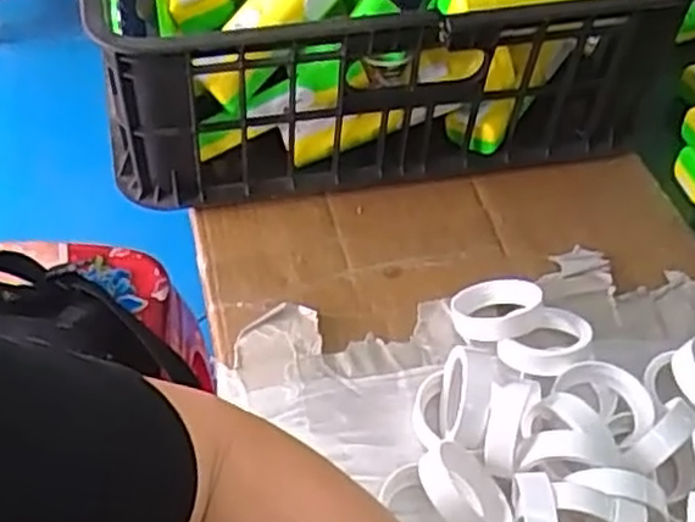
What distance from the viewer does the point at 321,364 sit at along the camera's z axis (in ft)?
1.571

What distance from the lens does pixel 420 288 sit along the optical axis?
1.716 ft

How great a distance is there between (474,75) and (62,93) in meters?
1.331

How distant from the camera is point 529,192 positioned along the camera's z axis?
58.5 cm

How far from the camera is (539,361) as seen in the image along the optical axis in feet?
1.518

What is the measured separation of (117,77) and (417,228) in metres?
0.216

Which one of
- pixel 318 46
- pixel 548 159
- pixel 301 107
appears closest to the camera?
pixel 318 46

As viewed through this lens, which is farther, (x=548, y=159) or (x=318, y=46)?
(x=548, y=159)

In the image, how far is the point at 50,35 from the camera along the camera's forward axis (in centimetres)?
155.7

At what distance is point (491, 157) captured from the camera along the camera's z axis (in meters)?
0.589

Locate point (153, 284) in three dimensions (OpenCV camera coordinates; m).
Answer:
(-0.192, 0.023, 0.799)

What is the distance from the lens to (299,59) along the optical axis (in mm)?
485

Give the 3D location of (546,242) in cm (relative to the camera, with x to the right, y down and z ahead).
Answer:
(13.3, -1.2, 56.0)

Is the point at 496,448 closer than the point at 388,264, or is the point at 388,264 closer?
the point at 496,448

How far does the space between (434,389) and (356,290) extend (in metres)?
0.089

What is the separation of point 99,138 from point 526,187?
1332 mm

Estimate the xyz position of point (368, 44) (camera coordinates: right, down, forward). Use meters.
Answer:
(0.012, -0.125, 0.480)

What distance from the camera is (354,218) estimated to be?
1.851 ft

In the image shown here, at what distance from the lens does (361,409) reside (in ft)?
1.521

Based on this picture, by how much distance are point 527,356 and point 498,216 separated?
12.9cm

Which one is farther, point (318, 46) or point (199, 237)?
point (199, 237)

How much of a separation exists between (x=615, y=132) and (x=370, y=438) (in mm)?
291

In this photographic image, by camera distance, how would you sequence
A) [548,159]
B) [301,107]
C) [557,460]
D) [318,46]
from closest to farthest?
[557,460] < [318,46] < [301,107] < [548,159]
